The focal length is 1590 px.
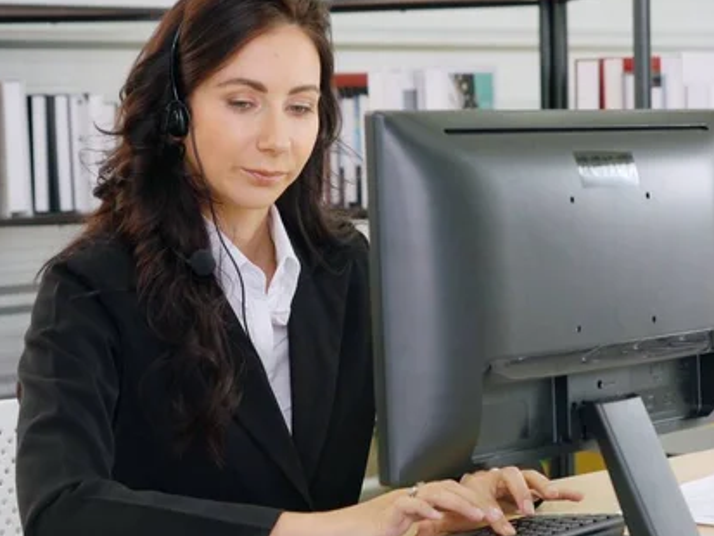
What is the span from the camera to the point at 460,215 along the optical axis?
134 cm

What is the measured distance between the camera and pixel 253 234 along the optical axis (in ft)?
6.33

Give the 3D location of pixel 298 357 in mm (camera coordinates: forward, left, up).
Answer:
(1892, 70, -106)

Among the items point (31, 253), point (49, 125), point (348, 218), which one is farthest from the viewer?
point (31, 253)

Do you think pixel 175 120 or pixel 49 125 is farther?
pixel 49 125

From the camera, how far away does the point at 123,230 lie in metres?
1.86

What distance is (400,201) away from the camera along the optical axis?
133cm

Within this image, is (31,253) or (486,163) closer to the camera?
(486,163)

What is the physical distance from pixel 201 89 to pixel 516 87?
3573mm

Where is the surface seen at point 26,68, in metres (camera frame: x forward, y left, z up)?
(4.20, 0.87, 0.53)

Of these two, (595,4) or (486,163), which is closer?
(486,163)

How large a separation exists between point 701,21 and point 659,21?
26cm

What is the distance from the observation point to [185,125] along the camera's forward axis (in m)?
1.83

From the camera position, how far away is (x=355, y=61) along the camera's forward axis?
15.8 feet

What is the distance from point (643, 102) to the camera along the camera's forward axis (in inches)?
127

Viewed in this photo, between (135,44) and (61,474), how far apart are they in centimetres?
298

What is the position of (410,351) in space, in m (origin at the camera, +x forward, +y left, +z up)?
(1.33, -0.05, -0.07)

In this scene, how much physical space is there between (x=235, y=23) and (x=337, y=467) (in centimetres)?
54

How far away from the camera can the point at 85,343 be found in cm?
172

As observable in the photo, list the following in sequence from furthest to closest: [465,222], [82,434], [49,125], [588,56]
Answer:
[588,56] > [49,125] > [82,434] > [465,222]

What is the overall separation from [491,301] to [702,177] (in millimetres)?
312

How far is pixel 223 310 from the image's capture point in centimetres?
181

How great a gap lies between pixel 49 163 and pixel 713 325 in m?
2.37
